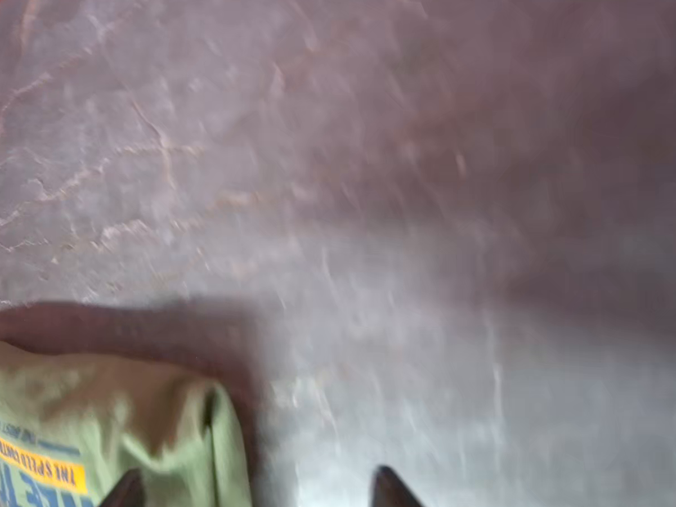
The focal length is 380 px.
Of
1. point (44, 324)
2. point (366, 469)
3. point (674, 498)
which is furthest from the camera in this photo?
point (44, 324)

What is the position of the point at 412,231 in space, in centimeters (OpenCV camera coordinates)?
(2.6, -0.7, 15.2)

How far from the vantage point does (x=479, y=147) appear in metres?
0.146

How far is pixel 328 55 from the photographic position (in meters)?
0.162

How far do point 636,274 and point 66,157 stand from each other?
0.275 meters

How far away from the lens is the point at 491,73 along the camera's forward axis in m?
0.146

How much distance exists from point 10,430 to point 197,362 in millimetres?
105

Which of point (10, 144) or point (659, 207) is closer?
point (659, 207)

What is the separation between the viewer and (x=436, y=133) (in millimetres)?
150

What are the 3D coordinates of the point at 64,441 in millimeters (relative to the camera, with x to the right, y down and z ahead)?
(-123, 80, 144)

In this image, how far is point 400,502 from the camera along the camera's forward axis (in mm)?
82

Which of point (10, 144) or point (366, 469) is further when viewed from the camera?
point (10, 144)

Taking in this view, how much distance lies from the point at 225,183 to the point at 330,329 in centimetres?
8.1

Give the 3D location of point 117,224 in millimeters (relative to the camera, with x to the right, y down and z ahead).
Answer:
(-127, -16, 198)

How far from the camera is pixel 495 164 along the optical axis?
0.145m

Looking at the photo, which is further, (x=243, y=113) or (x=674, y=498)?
(x=243, y=113)

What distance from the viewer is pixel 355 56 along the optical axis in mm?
159

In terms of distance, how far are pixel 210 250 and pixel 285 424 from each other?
0.084 metres

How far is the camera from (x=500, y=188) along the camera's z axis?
144mm

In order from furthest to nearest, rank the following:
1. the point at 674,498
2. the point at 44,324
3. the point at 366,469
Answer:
the point at 44,324
the point at 366,469
the point at 674,498

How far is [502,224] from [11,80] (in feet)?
1.036

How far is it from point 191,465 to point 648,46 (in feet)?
0.635

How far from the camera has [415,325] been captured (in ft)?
0.495
